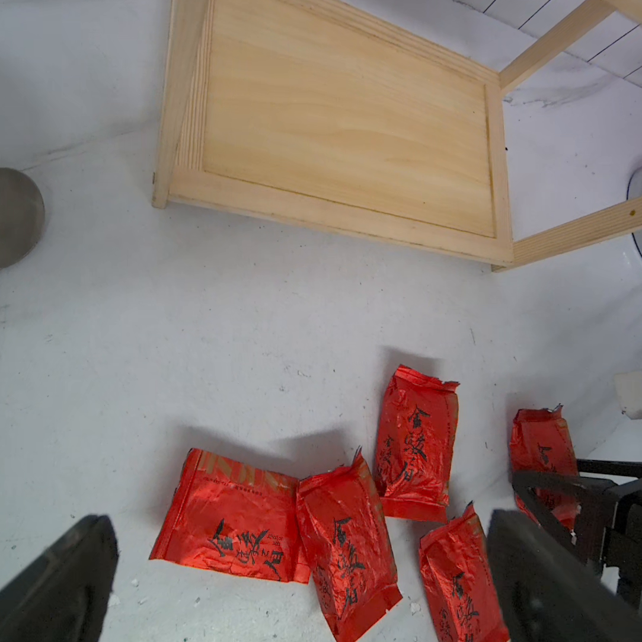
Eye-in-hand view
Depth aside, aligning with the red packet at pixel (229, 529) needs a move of three centimetres left and twelve centimetres down.
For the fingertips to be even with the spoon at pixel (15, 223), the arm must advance fifteen centimetres.
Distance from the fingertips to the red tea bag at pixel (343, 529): sixteen centimetres.
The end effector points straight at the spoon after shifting fifteen centimetres left and three centimetres up.
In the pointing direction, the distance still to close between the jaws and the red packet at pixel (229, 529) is eight centimetres.
